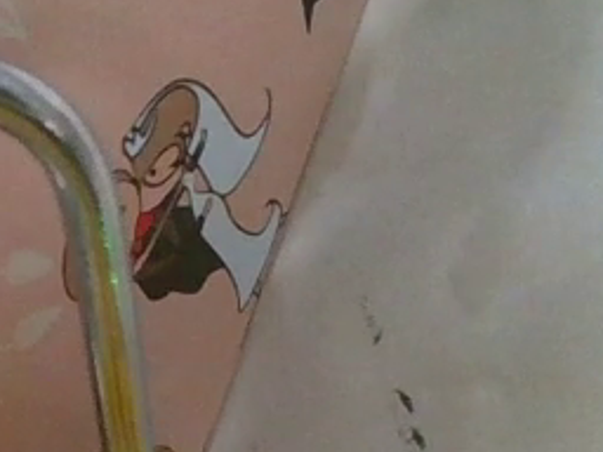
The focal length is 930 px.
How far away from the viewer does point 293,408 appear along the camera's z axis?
0.119m

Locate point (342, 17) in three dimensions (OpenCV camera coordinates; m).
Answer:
(0.005, -0.026, 0.119)

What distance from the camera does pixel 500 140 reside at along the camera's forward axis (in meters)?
0.112

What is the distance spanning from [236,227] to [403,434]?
0.032m

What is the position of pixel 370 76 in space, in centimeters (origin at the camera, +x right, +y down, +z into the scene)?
(0.8, -1.9, 12.1)

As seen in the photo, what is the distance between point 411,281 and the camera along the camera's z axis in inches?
4.51

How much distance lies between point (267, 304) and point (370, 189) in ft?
0.066

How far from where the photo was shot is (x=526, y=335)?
10.7cm

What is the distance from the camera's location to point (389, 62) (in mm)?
120

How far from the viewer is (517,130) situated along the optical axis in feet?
0.365

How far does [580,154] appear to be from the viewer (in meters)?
0.108

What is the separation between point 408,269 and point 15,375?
4.9 cm

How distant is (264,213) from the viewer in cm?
11.9

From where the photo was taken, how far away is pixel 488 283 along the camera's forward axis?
0.110 metres

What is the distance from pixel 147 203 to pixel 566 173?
0.151 ft

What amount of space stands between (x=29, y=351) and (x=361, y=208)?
0.046 meters

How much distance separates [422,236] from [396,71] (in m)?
0.021

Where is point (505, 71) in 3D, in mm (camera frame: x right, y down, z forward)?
(23, -18, 113)
